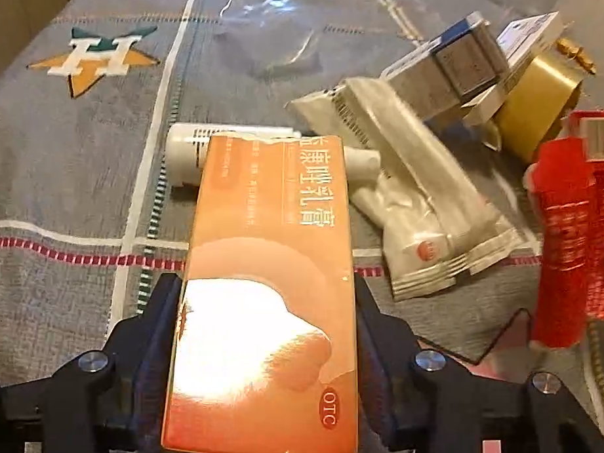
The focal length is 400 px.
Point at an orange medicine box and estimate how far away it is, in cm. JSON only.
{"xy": [272, 216], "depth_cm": 11.6}
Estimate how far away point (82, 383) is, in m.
0.069
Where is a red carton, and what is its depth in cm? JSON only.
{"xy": [586, 220], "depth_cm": 9.3}
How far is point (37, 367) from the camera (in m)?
0.120
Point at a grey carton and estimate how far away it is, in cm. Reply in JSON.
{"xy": [454, 64], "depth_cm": 19.8}
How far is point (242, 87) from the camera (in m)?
0.255
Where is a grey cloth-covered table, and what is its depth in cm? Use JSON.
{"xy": [2, 201], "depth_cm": 17.1}
